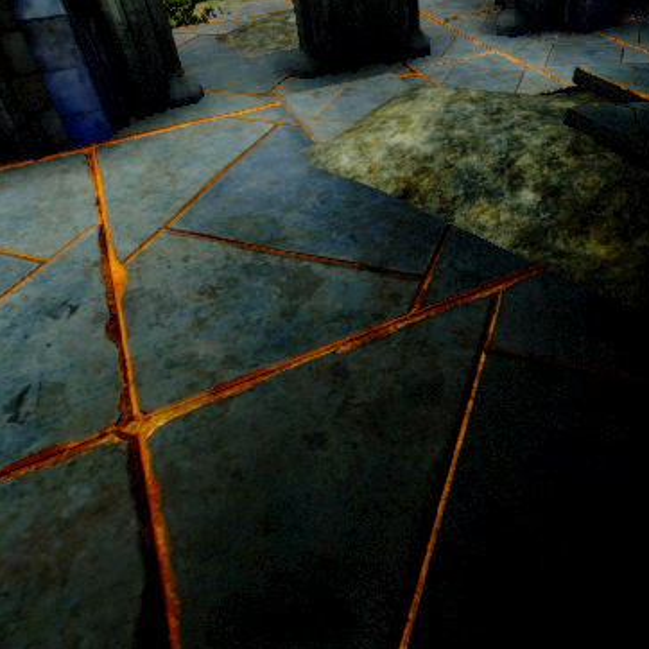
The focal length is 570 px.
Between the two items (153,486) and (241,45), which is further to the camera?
(241,45)

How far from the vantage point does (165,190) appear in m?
3.76

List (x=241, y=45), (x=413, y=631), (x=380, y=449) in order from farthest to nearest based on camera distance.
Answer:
(x=241, y=45), (x=380, y=449), (x=413, y=631)

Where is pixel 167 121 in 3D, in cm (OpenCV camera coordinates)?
(-121, -162, 456)

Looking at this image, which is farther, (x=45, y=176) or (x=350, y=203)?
(x=45, y=176)

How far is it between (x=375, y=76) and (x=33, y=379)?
3.62 meters

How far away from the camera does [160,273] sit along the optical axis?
3136 millimetres

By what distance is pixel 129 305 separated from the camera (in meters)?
2.98

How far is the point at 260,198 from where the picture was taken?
3563mm

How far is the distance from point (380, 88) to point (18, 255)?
2922mm

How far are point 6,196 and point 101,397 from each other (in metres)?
2.10

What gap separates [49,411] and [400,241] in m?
1.79

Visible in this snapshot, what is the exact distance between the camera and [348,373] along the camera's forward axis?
2462mm

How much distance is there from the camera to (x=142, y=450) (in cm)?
234

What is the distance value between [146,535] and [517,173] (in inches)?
97.6

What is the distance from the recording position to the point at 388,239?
10.2 feet

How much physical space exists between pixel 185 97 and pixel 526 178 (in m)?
2.99

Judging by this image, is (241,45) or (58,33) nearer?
(58,33)

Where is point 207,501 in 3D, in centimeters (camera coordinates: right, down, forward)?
(-39, 60, 216)

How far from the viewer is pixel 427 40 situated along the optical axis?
5.11 metres

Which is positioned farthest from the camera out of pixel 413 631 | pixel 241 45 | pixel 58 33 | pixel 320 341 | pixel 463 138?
pixel 241 45

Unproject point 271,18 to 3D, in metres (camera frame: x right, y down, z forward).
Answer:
(-0.59, -3.47, 6.25)

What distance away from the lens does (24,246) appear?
3478 mm
